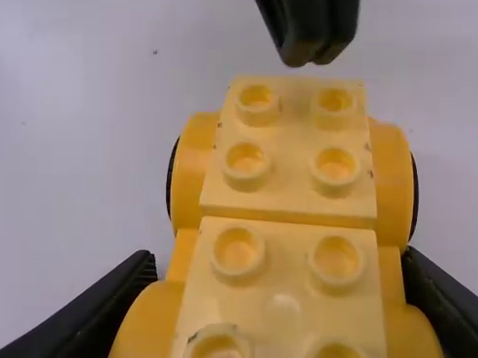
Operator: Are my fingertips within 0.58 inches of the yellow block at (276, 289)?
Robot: No
